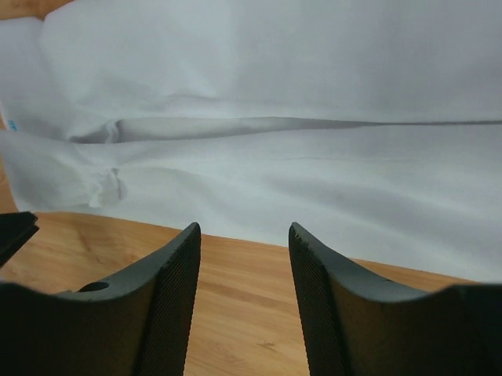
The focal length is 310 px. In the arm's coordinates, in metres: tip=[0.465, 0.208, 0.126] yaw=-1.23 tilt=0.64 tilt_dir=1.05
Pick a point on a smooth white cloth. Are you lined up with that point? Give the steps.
Smooth white cloth: pixel (298, 102)
Where the gripper would land if it went straight down: (305, 166)
Error right in the picture ≈ -0.008 m
Error up in the picture ≈ 0.049 m
Picture right, in the arm's axes = (cos(yaw), sin(yaw)) = (cos(-1.23), sin(-1.23)) = (0.334, -0.942)
Picture up, in the arm's axes = (-sin(yaw), cos(yaw)) = (0.942, 0.334)
Move = error right · picture right + error up · picture up = -0.008 · (0.334, -0.942) + 0.049 · (0.942, 0.334) = (0.043, 0.024) m
Target = tip + move = (0.465, 0.208) + (0.043, 0.024) = (0.508, 0.232) m
Distance to move = √(0.043² + 0.024²) = 0.049 m
Lined up (within 0.02 m)? 0.049 ≥ 0.02, so no
